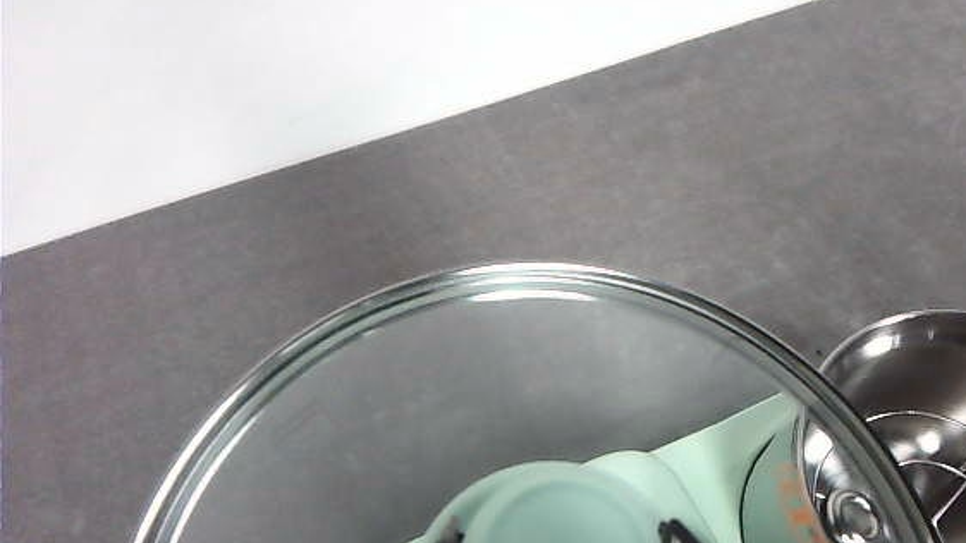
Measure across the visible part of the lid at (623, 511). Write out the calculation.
True span ≈ 15.2 cm
Endpoints: (145, 518), (917, 508)
Span in the image = √((917 − 145)² + (518 − 508)²) = 772 px
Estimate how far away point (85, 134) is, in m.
0.454
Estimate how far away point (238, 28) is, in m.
0.445
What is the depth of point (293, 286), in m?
0.500
